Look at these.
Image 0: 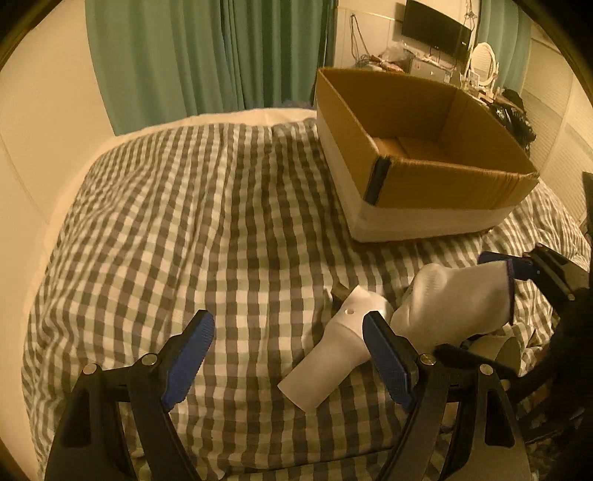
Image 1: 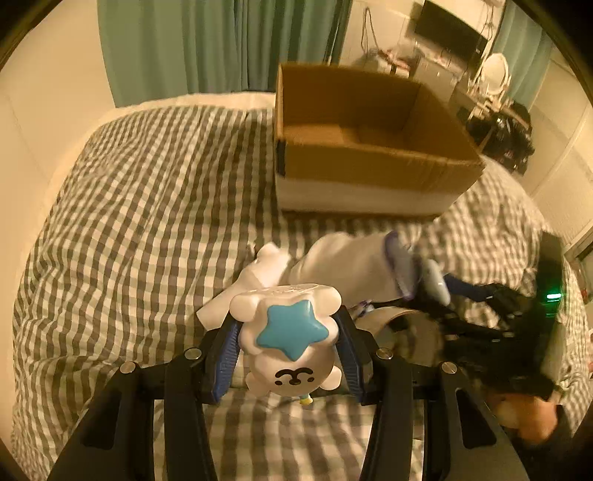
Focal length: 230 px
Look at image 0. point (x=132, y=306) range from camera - 15.1cm
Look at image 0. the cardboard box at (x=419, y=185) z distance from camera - 12.5cm
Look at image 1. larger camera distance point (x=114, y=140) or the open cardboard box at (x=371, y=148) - point (x=114, y=140)
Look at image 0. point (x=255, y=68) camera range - 152.3cm
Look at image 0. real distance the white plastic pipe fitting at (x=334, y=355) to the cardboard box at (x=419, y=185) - 12.5cm
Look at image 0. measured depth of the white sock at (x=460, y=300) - 11.3cm
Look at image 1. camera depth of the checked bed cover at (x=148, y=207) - 23.0cm
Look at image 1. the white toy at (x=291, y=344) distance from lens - 8.9cm
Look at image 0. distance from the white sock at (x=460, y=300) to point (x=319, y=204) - 16.1cm
